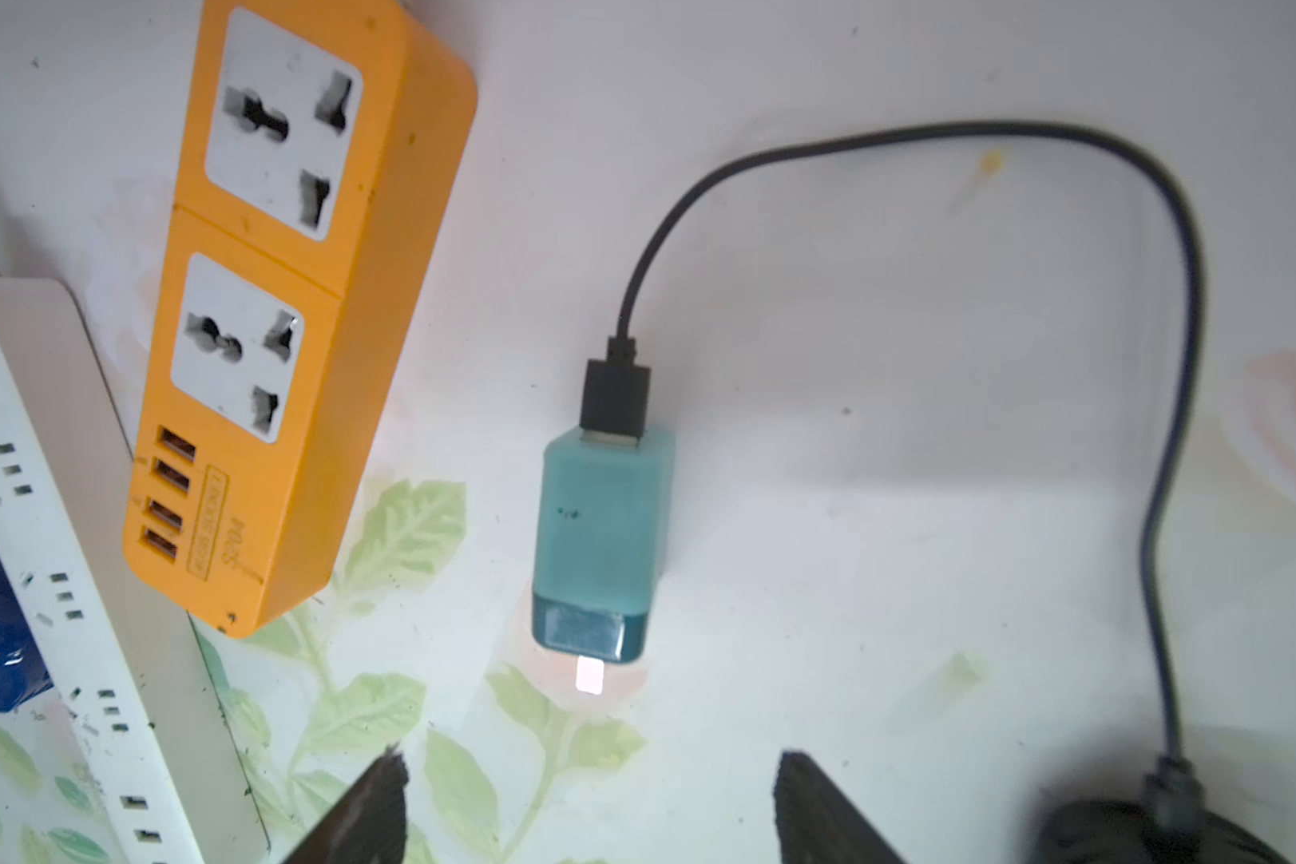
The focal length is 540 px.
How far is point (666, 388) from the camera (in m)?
0.146
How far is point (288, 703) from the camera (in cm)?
20.9
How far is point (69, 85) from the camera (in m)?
0.167
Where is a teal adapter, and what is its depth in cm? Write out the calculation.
Pixel: (607, 481)
Opposite edges: (540, 494), (668, 506)
Span in the image = √((668 - 540)² + (506 - 494)²) = 129 px
True span ≈ 2.9 cm
Distance from the camera = focal length × true span / span in the image = 540 × 2.9 / 129 = 12.1 cm
